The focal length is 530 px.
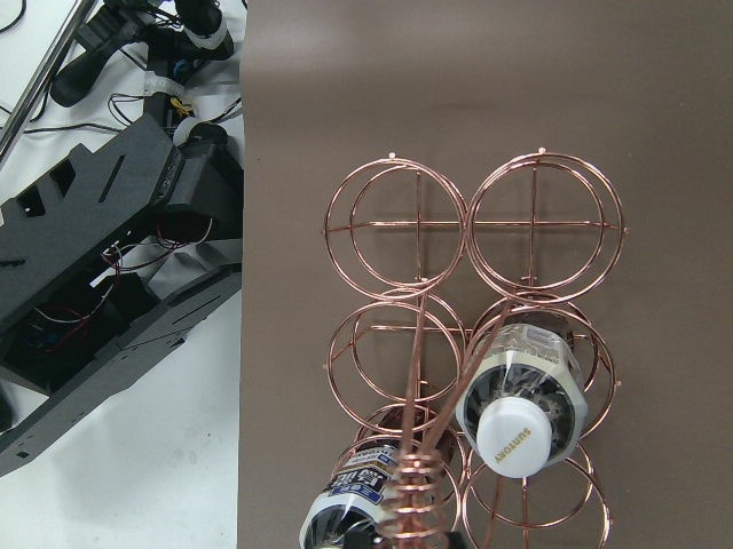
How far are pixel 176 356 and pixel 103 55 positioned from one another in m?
0.331

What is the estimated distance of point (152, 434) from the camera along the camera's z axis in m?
0.626

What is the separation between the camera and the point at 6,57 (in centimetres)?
64.9

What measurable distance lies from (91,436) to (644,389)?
609 millimetres

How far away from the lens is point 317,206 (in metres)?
0.457

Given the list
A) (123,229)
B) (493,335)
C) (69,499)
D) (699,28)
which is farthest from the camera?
(69,499)

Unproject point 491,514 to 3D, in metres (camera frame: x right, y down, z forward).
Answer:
(0.104, 0.197, 0.442)

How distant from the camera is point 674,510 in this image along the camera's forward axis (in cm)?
41.4

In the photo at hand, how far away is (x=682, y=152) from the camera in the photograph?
0.391 meters

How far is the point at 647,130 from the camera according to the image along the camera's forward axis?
0.395 metres

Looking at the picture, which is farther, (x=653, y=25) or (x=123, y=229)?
(x=123, y=229)

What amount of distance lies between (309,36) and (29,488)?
0.653m

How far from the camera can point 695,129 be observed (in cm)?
38.7

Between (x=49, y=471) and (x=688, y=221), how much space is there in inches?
29.57

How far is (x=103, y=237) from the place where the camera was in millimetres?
437

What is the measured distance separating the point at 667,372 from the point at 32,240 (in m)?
0.537

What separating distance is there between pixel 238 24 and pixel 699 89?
1.412ft

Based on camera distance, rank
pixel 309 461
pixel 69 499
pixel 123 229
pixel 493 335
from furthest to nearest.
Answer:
pixel 69 499 > pixel 309 461 > pixel 123 229 > pixel 493 335

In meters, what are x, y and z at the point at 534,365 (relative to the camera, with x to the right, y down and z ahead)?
(0.083, 0.044, 0.266)

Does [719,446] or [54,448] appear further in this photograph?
[54,448]

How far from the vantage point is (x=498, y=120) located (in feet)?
1.371

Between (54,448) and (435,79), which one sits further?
(54,448)

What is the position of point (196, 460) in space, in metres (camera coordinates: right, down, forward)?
(-0.197, 0.211, 0.614)
